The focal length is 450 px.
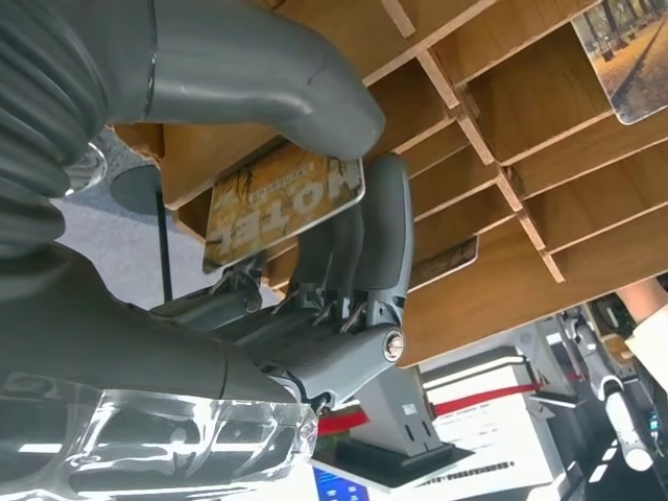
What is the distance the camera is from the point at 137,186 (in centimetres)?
143.2

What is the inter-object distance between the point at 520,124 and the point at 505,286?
89 millimetres

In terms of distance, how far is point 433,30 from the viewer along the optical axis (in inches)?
4.70

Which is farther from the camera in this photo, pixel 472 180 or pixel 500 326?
pixel 500 326

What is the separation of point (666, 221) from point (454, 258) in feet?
0.32

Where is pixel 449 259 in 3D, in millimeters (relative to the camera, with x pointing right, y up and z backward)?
(45, -3, -173)

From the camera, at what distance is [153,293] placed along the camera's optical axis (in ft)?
6.49

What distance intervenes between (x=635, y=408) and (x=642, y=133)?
203.6 centimetres

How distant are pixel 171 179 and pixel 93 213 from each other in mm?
1512

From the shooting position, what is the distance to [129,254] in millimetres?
1715

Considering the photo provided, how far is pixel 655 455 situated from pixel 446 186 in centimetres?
208.3

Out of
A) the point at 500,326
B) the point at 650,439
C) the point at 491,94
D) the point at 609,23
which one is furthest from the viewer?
the point at 650,439

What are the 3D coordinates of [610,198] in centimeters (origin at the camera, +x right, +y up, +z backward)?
(11.0, 2.1, -17.0)

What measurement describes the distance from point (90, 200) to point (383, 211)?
4.990 ft

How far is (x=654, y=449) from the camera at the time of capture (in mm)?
1652

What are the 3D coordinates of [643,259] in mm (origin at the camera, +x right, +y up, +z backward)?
(133, -4, -182)

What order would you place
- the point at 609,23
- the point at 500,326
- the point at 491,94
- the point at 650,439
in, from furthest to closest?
the point at 650,439 → the point at 500,326 → the point at 491,94 → the point at 609,23

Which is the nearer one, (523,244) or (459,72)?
(459,72)

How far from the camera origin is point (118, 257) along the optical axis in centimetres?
171.6

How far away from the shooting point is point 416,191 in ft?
0.54

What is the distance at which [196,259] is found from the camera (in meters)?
1.91

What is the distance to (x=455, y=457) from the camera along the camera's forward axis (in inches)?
50.26
